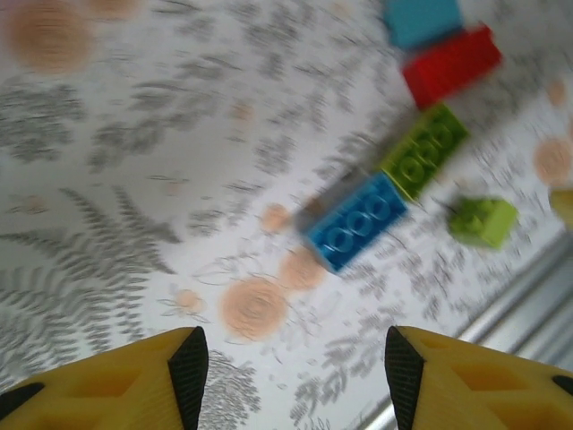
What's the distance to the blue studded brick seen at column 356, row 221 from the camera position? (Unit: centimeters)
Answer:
Its depth is about 21.7 centimeters.
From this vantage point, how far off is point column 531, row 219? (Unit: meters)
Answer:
0.274 meters from the camera.
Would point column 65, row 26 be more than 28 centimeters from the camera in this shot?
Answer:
No
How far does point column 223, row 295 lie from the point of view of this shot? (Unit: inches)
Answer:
8.5 inches or so.
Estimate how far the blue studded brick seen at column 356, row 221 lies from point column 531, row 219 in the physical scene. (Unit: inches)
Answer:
That's roughly 6.3 inches.
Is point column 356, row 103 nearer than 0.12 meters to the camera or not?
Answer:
No
